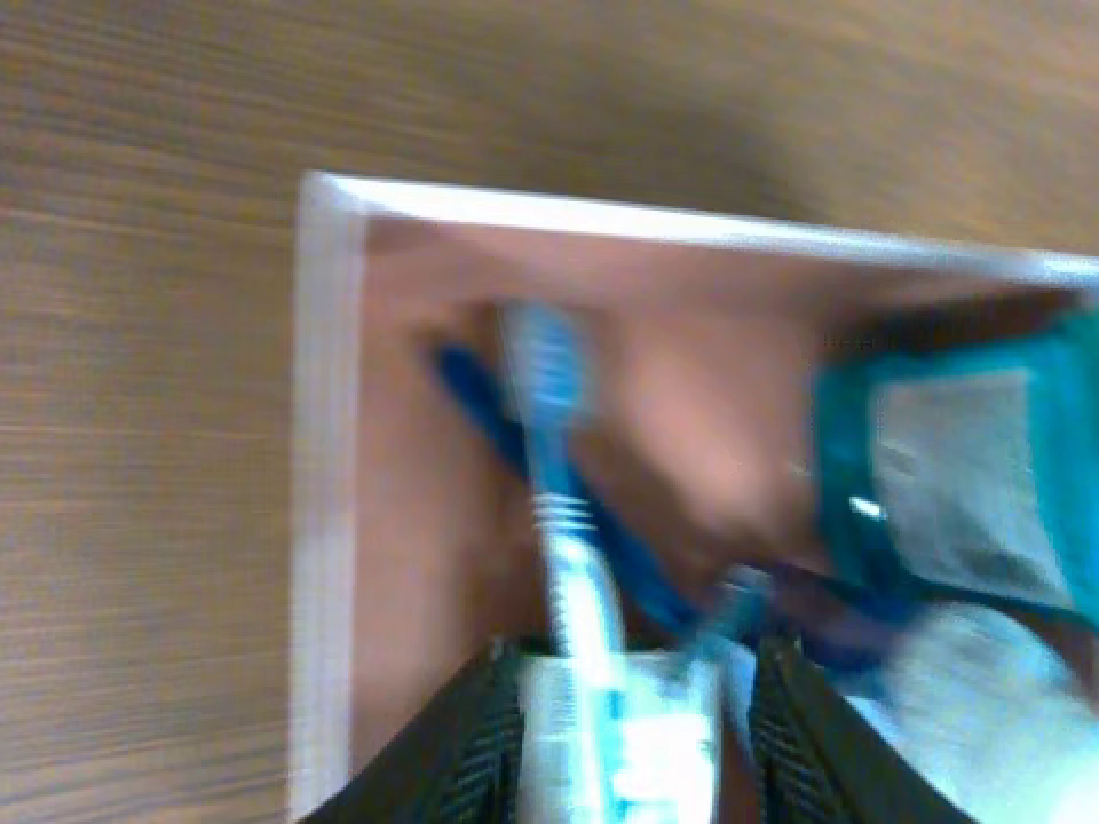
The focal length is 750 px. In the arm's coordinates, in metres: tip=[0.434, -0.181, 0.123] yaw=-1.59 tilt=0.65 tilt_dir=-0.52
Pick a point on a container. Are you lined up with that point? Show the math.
Container: at (436, 591)
Where the gripper would land, going straight down: (485, 570)
Offset right in the picture ~ -0.014 m
Offset up in the picture ~ -0.005 m
Picture right, in the arm's axes = (cos(yaw), sin(yaw)) = (cos(-1.59), sin(-1.59)) = (-0.019, -1.000)
Picture up, in the arm's axes = (-sin(yaw), cos(yaw)) = (1.000, -0.019)
Move = offset right * picture right + offset up * picture up = -0.014 * (-0.019, -1.000) + (-0.005) * (1.000, -0.019) = (-0.005, 0.014) m
Target = tip + move = (0.434, -0.181) + (-0.005, 0.014) = (0.429, -0.167) m
Distance to move = sqrt((-0.005)**2 + 0.014**2) = 0.015 m
Lined up (within 0.02 m)? 0.015 < 0.02, so yes
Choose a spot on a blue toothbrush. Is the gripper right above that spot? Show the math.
Blue toothbrush: at (541, 339)
Where the gripper would land, going straight down: (485, 570)
Offset right in the picture ~ 0.012 m
Offset up in the picture ~ 0.067 m
Picture right, in the arm's axes = (cos(yaw), sin(yaw)) = (cos(-1.59), sin(-1.59)) = (-0.019, -1.000)
Picture up, in the arm's axes = (-sin(yaw), cos(yaw)) = (1.000, -0.019)
Move = offset right * picture right + offset up * picture up = 0.012 * (-0.019, -1.000) + 0.067 * (1.000, -0.019) = (0.067, -0.013) m
Target = tip + move = (0.434, -0.181) + (0.067, -0.013) = (0.501, -0.194) m
Distance to move = sqrt(0.067**2 + (-0.013)**2) = 0.068 m
Lined up (within 0.02 m)? 0.068 >= 0.02, so no
